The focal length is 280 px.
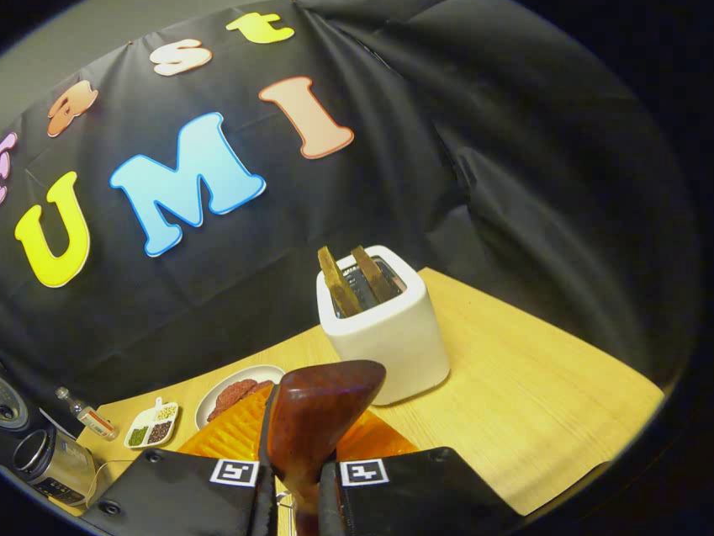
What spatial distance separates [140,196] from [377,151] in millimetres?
653

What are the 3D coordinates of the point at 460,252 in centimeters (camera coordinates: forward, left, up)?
(73.1, -29.9, 5.2)

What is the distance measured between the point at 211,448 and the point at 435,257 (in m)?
0.774

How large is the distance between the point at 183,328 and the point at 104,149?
24.49 inches

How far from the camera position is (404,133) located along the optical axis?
0.660 metres

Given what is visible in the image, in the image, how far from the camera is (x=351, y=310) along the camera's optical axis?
269mm

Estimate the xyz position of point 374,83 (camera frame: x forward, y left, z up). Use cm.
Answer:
(62.1, -9.1, 61.2)

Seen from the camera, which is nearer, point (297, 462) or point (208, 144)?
point (297, 462)

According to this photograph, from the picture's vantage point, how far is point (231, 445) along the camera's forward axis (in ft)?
0.235

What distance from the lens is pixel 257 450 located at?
0.072 metres

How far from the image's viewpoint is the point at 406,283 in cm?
27.6

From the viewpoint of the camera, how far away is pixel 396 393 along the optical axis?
0.291 metres

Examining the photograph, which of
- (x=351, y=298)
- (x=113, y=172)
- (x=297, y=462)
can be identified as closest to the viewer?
(x=297, y=462)

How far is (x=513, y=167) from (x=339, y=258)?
1.750ft

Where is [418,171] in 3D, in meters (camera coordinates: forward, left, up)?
(0.692, -0.181, 0.300)

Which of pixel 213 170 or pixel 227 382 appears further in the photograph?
pixel 213 170

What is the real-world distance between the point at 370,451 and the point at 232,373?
1.770 ft

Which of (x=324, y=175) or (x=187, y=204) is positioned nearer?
(x=187, y=204)

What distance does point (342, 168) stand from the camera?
2.229ft

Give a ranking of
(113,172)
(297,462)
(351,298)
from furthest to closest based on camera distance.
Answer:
(113,172), (351,298), (297,462)

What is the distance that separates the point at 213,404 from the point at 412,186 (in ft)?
2.510

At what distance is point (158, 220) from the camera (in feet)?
1.681

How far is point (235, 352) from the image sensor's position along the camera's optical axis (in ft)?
2.061
